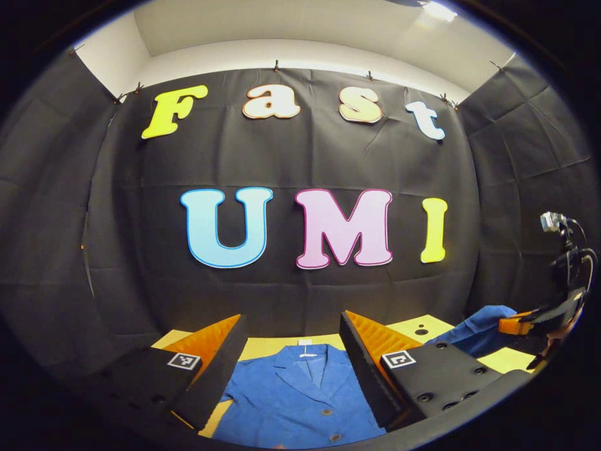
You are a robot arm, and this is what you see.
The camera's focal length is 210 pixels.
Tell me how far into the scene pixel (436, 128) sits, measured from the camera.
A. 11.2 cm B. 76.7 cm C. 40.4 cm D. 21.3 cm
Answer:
B
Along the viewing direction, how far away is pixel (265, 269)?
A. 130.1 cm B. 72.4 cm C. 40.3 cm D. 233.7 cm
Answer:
B
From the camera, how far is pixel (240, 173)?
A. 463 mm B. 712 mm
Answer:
B
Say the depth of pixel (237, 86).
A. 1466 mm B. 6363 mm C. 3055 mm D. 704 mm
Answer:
D
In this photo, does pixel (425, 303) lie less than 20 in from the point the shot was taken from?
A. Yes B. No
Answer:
B
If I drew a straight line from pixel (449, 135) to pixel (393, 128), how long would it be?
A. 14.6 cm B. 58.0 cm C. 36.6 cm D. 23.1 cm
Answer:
C
